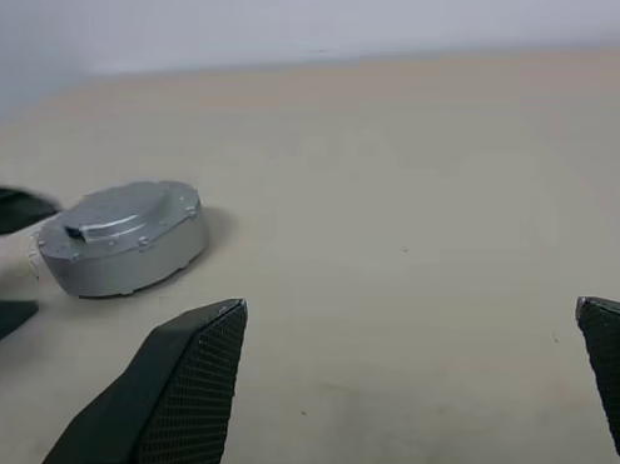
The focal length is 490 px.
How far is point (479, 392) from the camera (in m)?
0.17
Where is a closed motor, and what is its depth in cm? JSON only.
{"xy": [123, 238], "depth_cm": 24.9}
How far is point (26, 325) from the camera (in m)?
0.24
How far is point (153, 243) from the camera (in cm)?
25.2
